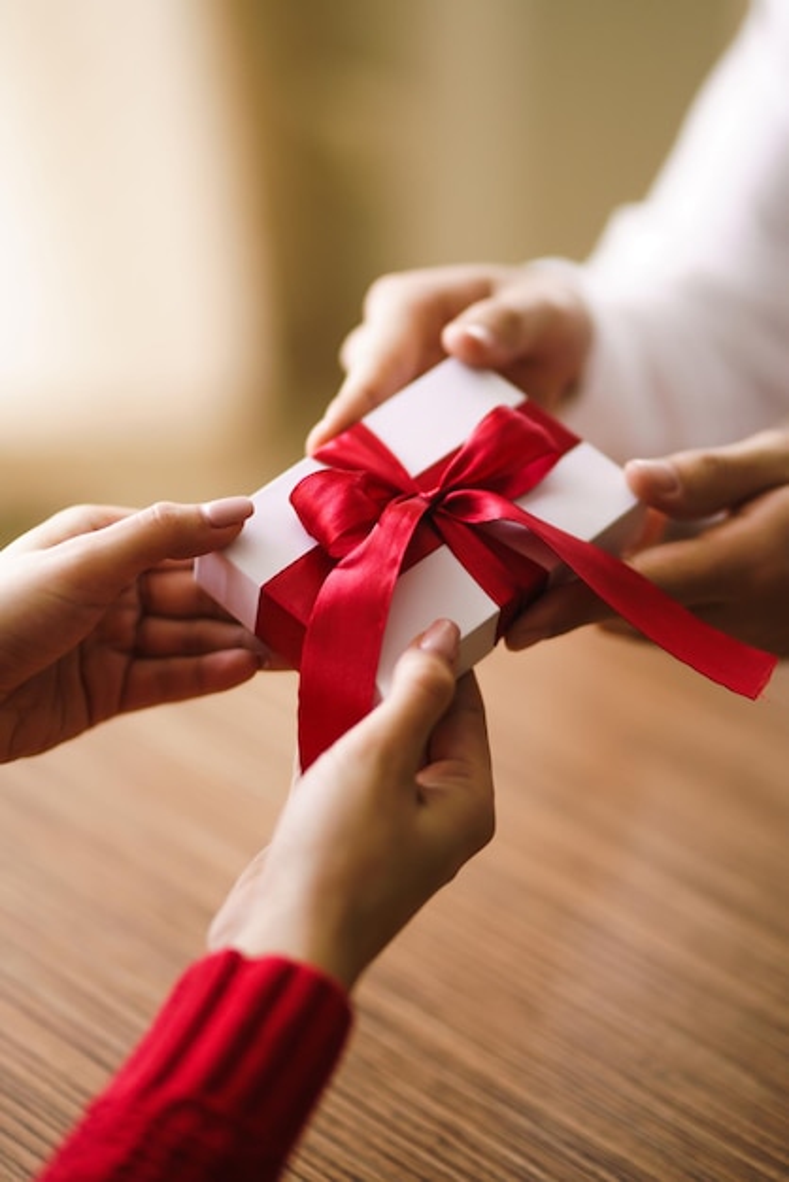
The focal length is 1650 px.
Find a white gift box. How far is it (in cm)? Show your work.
Position in the image: (438, 574)
Endpoints: (204, 586), (616, 465)
Size in the image = √((616 − 204)² + (586 − 465)²) = 429 px
Actual size ≈ 13.5 cm
Depth = focal length × actual size ÷ size in the image = 1650 × 13.5 ÷ 429 = 51.9 cm
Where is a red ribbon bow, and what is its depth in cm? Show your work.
Position in the image: (457, 516)
Endpoints: (318, 542), (774, 659)
Size in the image = √((774 − 318)² + (659 − 542)²) = 471 px
Actual size ≈ 14.2 cm
Depth = focal length × actual size ÷ size in the image = 1650 × 14.2 ÷ 471 = 49.7 cm
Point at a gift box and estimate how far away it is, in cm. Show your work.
Position in the image: (423, 540)
Endpoints: (231, 612), (616, 465)
Size in the image = √((616 − 231)² + (612 − 465)²) = 412 px
Actual size ≈ 12.5 cm
Depth = focal length × actual size ÷ size in the image = 1650 × 12.5 ÷ 412 = 50.1 cm
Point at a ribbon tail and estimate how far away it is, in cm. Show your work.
Position in the image: (657, 612)
Endpoints: (510, 508), (763, 686)
Size in the image = √((763 − 510)² + (686 − 508)²) = 309 px
Actual size ≈ 9.3 cm
Depth = focal length × actual size ÷ size in the image = 1650 × 9.3 ÷ 309 = 49.7 cm
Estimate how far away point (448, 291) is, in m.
0.639
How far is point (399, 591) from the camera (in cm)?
49.0
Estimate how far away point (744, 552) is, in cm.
55.2
